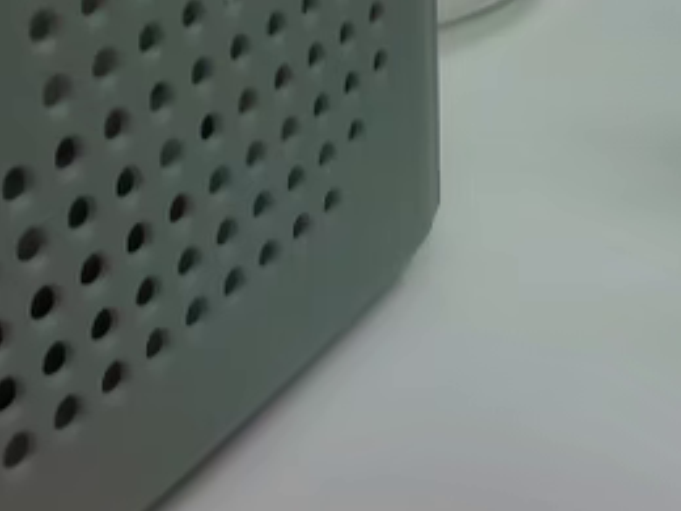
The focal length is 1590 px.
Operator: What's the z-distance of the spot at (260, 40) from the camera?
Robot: approx. 27.0 cm
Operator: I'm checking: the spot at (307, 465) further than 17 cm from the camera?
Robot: yes
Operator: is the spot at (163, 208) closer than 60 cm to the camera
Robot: yes
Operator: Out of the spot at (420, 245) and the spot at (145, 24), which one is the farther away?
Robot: the spot at (420, 245)
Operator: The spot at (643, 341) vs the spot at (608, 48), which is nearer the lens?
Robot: the spot at (643, 341)
